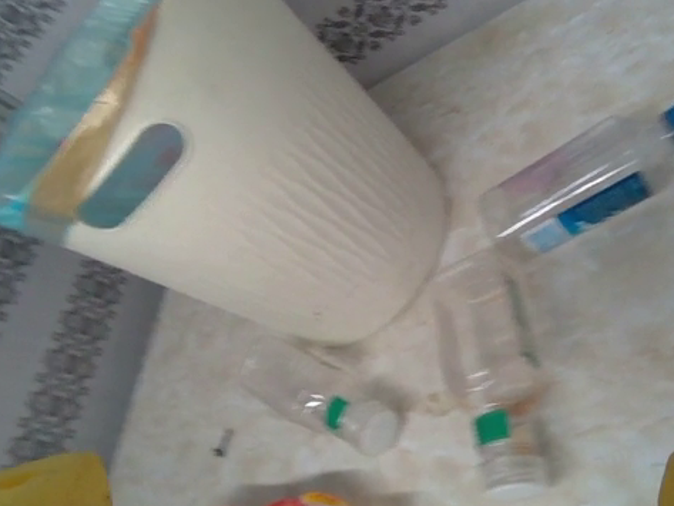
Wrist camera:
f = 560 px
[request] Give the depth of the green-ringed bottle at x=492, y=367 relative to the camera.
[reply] 14.0 inches
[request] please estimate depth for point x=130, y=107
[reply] 12.5 inches
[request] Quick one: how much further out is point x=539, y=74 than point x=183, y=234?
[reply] 5.5 inches
